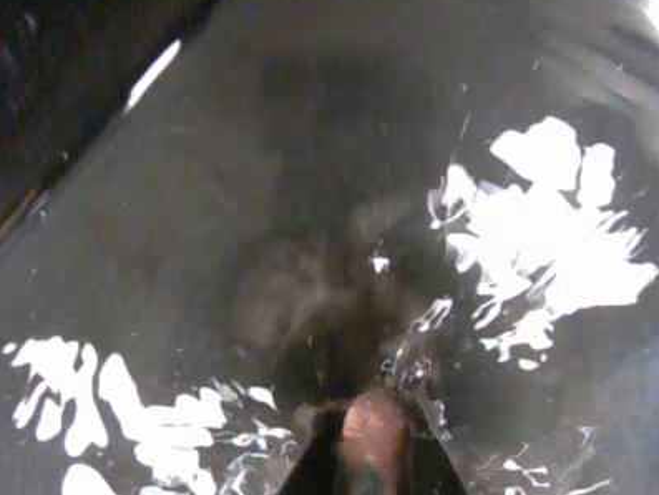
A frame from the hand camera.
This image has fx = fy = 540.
Query: Depth estimate for the surface at (362, 150), please.
Result: 9.2 centimeters
Query: Distance, the surface at (472, 416) to the surface at (362, 150)?
Result: 5.1 centimeters
Query: How far is the surface at (266, 399) to the surface at (367, 326)?
Result: 2.2 centimeters
Query: Could you estimate how far the surface at (472, 416) is from the camera?
Result: 9.6 centimeters
Query: What is the true 3D distance from the surface at (10, 484) to the surface at (312, 377)?
Result: 6.2 centimeters
Query: how far away is the surface at (221, 249) from the camera in this shot
Result: 9.1 centimeters
Query: Depth of the surface at (10, 484) from the viewer?
Result: 10.6 centimeters
